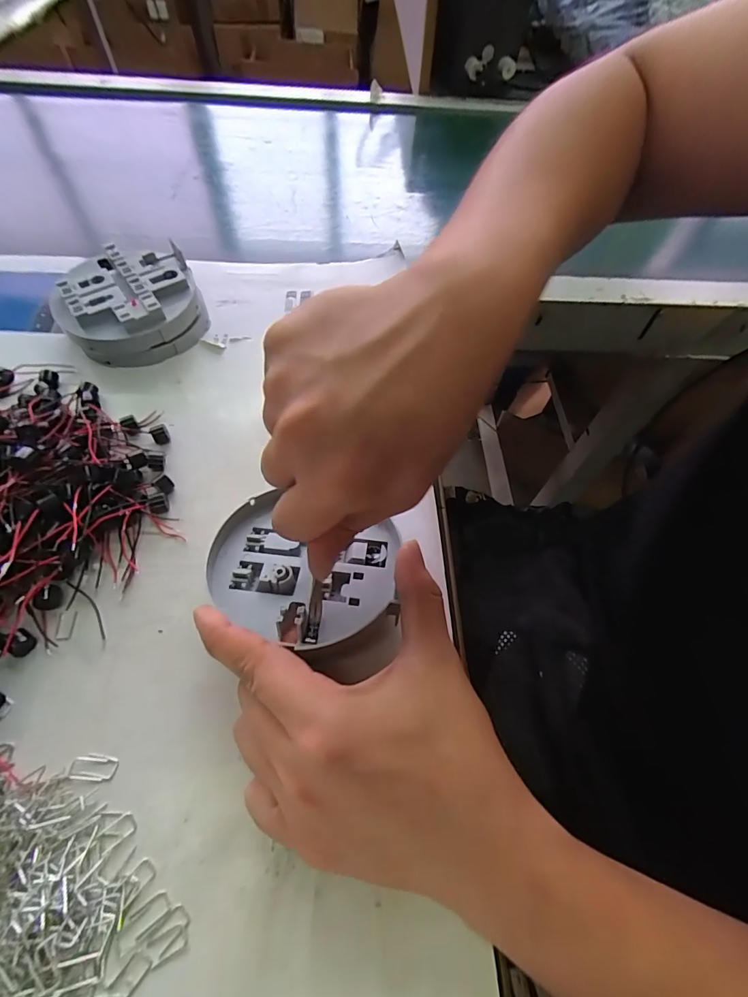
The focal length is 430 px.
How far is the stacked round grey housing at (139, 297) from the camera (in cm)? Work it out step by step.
Endpoints: (50, 306), (206, 306)
Physical span ≈ 12.3 cm
Span in the image = 206 - 50 = 156 px
Distance = focal length * physical span / span in the image = 430 * 12.3 / 156 = 33.9 cm
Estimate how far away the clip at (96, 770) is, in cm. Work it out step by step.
Endpoints: (70, 765), (116, 771)
Physical span ≈ 2.2 cm
Span in the image = sqrt((116 - 70)^2 + (771 - 765)^2) = 46 px
Distance = focal length * physical span / span in the image = 430 * 2.2 / 46 = 20.6 cm
